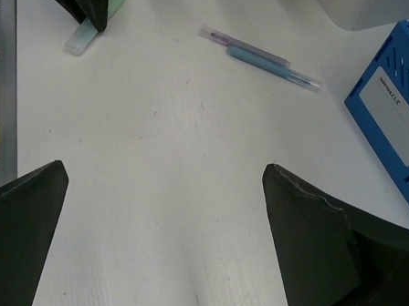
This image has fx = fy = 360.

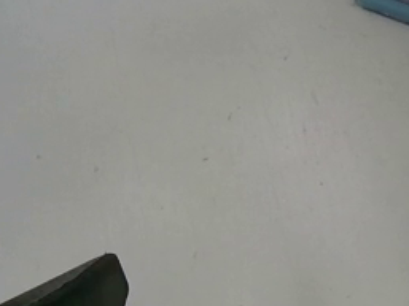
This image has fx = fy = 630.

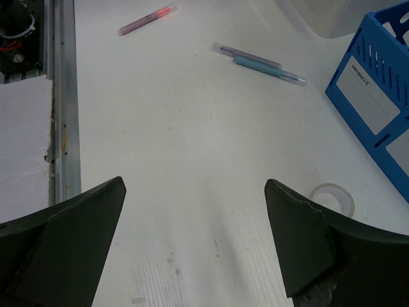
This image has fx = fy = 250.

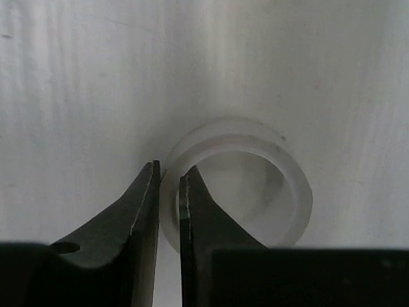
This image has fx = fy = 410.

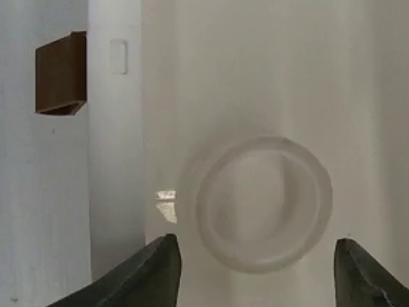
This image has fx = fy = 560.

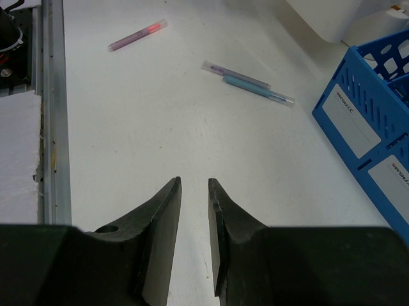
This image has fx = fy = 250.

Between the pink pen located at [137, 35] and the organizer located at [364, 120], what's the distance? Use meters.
~0.400 metres.
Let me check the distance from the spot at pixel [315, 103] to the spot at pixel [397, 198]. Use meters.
~0.175 metres.
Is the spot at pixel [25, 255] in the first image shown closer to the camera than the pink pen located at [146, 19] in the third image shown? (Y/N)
Y.
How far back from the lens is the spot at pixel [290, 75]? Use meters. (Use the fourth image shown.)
~0.142 metres.
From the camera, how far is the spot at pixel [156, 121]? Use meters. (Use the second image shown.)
~0.404 metres.
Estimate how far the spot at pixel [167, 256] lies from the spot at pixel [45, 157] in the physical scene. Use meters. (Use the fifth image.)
~0.164 metres.
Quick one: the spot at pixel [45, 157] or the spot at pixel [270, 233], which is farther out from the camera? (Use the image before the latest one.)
The spot at pixel [45, 157].
